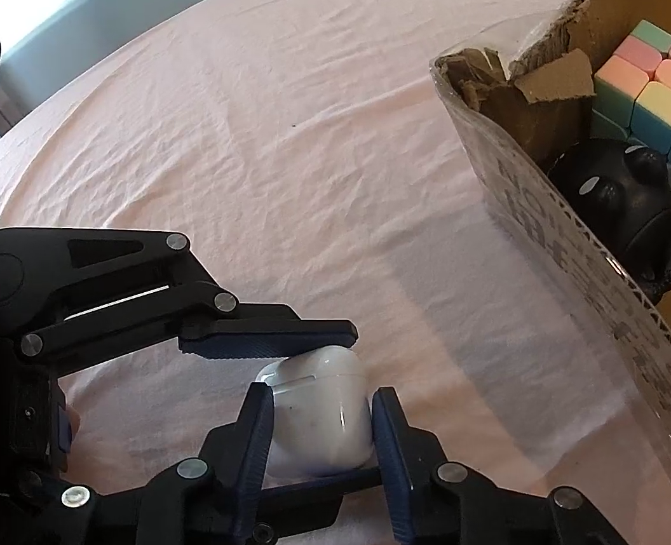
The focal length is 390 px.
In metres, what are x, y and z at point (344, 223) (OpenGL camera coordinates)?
(0.004, 0.022, -0.173)

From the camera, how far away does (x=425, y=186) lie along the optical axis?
178mm

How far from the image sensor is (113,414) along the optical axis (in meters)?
0.140

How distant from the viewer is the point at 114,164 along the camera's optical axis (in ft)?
0.786

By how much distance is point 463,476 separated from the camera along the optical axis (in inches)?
3.05

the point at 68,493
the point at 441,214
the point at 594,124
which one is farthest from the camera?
the point at 441,214

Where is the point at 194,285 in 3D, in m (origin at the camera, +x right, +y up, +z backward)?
(-0.042, -0.004, -0.111)

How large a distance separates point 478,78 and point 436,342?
0.298 feet

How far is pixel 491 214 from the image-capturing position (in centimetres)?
16.3

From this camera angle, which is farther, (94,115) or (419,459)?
(94,115)

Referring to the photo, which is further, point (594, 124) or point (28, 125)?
point (28, 125)

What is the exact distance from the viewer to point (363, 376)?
126 millimetres

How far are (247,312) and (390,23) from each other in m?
0.286

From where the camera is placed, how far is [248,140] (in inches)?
8.60

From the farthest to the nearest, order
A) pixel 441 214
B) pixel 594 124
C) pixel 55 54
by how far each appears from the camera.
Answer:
1. pixel 55 54
2. pixel 441 214
3. pixel 594 124

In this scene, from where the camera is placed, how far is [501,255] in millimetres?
152

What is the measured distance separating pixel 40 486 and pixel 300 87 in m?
0.253

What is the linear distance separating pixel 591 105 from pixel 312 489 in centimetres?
16.4

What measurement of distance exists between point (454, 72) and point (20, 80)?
132.9 centimetres

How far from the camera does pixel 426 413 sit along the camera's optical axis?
4.91 inches

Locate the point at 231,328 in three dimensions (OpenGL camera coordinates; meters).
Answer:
(-0.030, -0.016, -0.110)

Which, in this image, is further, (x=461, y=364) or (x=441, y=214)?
(x=441, y=214)

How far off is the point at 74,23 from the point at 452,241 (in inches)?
51.04
